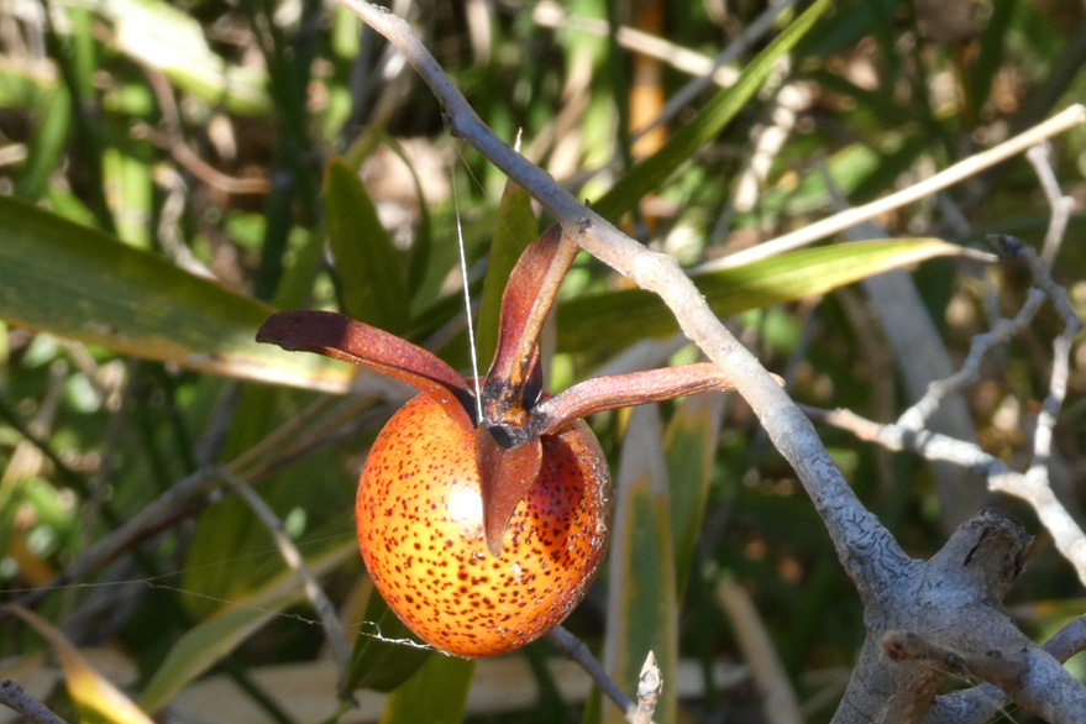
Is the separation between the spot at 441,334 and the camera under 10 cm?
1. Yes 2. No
2
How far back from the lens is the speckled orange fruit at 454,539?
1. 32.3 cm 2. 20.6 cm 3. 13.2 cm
3
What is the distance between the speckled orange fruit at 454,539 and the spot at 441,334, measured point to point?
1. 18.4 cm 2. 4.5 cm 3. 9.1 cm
3
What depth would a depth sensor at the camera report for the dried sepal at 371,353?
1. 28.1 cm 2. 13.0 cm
2
